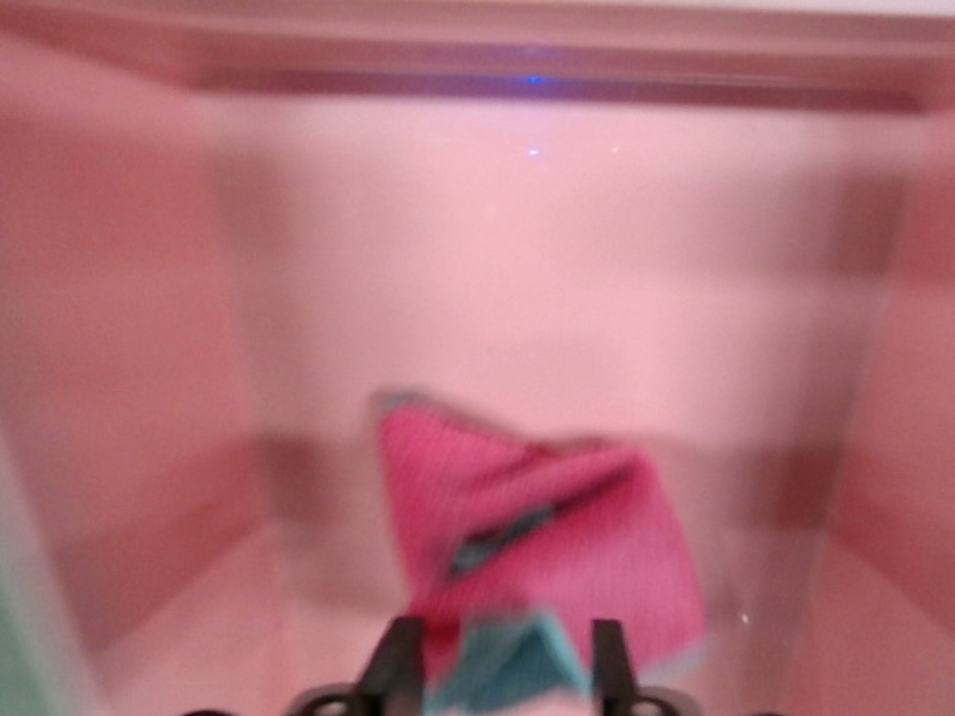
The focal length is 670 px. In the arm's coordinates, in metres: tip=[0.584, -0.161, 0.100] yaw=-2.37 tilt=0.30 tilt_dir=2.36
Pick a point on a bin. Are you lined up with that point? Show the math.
Bin: pixel (770, 248)
Spot straight below the gripper: (519, 507)
Error right in the picture ≈ 0.084 m
Error up in the picture ≈ 0.083 m
Picture right, in the arm's axes = (cos(yaw), sin(yaw)) = (cos(-2.37), sin(-2.37)) = (-0.717, -0.697)
Picture up, in the arm's axes = (-sin(yaw), cos(yaw)) = (0.697, -0.717)
Move = error right × picture right + error up × picture up = 0.084 × (-0.717, -0.697) + 0.083 × (0.697, -0.717) = (-0.002, -0.118) m
Goal = tip + move = (0.584, -0.161) + (-0.002, -0.118) = (0.582, -0.279) m
Length of the move = √((-0.002)² + (-0.118)²) = 0.118 m
Lined up (within 0.02 m)? 0.118 ≥ 0.02, so no
